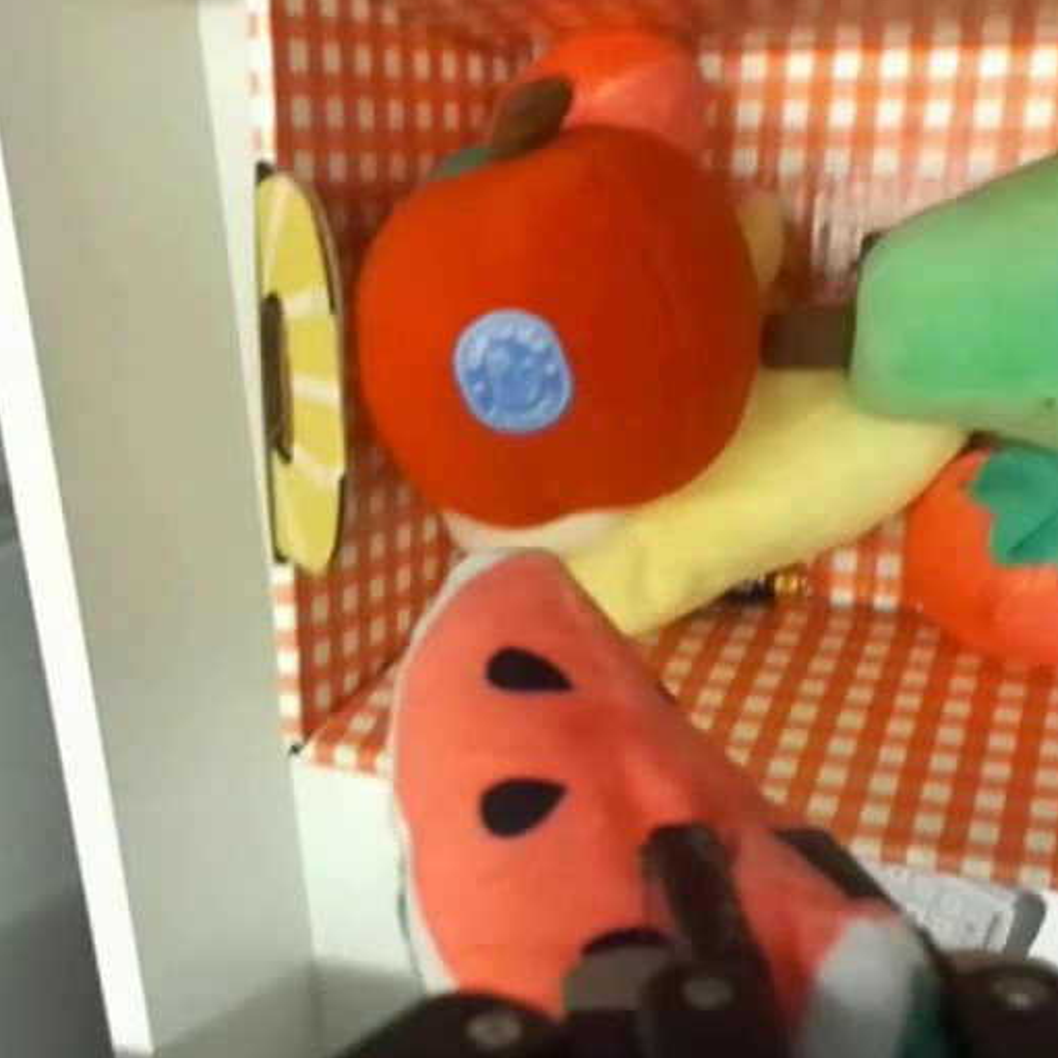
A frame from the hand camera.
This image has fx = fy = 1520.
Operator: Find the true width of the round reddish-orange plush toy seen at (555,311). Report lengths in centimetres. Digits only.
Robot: 7.7
